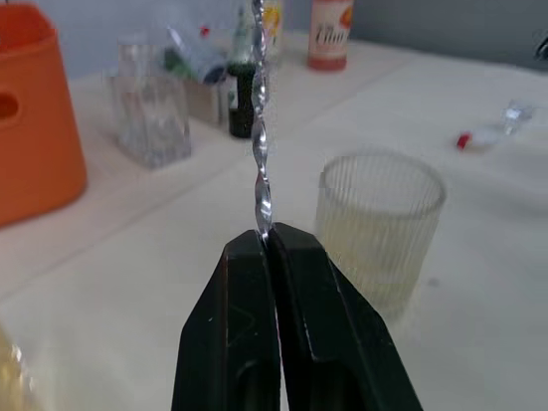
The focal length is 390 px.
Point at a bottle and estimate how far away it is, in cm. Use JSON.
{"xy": [332, 9], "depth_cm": 58.3}
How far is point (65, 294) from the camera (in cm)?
29.5
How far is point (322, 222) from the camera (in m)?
0.23
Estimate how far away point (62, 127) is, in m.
0.34
